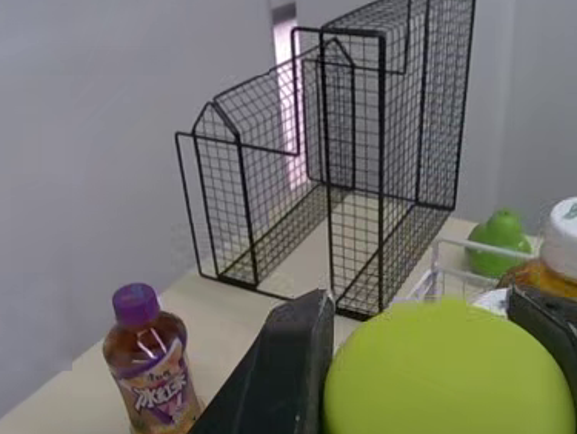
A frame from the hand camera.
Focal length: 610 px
Operator: Checking: how far is point [220, 279] from my camera right now?
(A) 0.683m
(B) 1.443m
Robot: (A)
Operator: Depth to point [43, 8], please.
(A) 3.177m
(B) 1.467m
(C) 0.677m
Robot: (C)
Operator: Determine whether point [316, 282] or point [405, 323] is closer to the camera.
(A) point [316, 282]
(B) point [405, 323]
Robot: (B)
